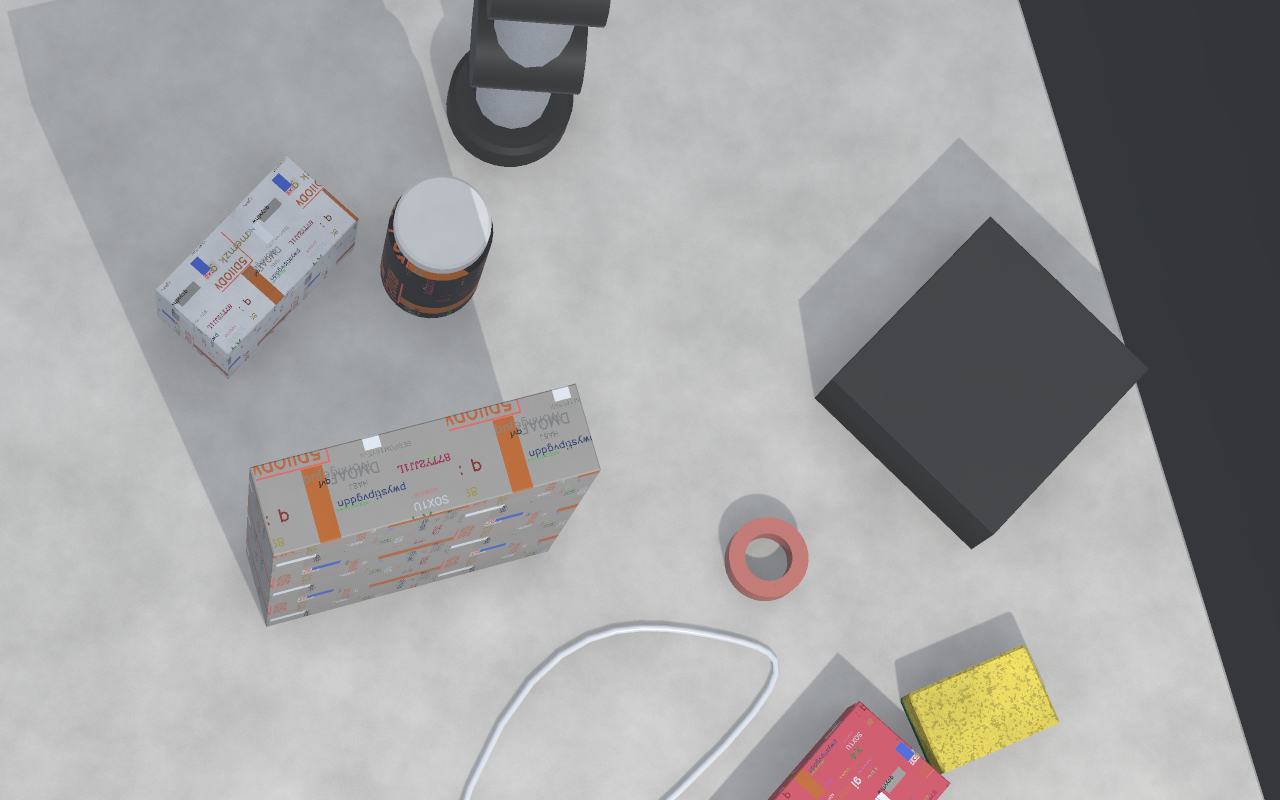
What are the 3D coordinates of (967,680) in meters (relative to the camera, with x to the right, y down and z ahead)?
(0.217, 0.186, 1.967)

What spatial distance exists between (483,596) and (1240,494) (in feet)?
2.09

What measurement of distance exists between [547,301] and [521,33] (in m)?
0.25

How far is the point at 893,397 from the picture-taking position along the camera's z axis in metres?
1.97

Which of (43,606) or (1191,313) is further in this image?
(1191,313)

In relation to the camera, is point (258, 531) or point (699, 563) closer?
point (258, 531)

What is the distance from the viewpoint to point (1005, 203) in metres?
2.07

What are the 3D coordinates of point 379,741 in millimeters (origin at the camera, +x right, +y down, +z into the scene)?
(-170, 222, 1936)

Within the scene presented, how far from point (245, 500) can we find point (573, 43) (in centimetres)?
37.3

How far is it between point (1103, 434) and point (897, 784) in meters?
0.29

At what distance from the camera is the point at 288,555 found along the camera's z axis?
1675 mm

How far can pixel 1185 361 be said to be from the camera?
230.9 cm

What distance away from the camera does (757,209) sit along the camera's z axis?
204.8cm

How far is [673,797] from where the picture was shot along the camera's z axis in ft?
6.39

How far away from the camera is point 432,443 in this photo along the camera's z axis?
1686mm

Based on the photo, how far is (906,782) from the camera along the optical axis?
193.6 centimetres

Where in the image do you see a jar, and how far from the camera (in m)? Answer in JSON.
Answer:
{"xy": [436, 246], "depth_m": 1.880}
